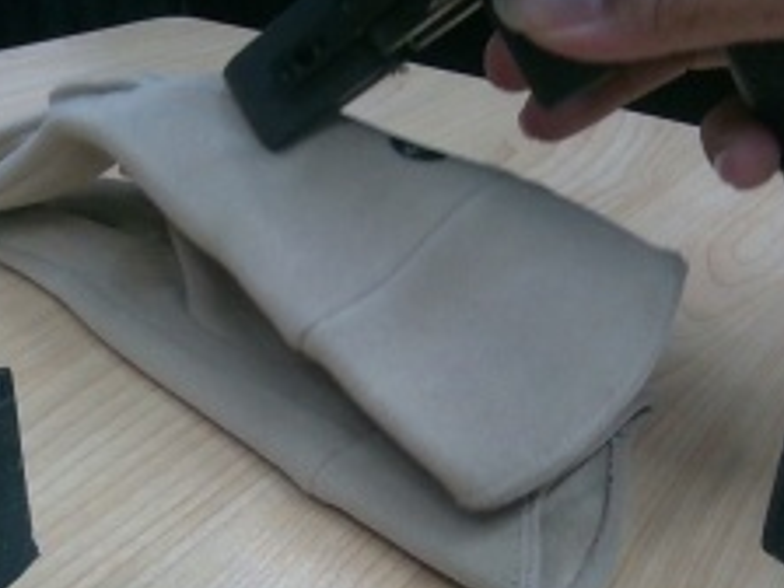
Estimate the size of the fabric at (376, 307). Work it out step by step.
Real size ≈ 18.9 cm
Edges: (47, 112), (625, 454)
Size in pixels = sqrt((625 - 47)^2 + (454 - 112)^2) = 672 px
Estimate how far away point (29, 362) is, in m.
0.223
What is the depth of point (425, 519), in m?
0.169
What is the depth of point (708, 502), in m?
0.182
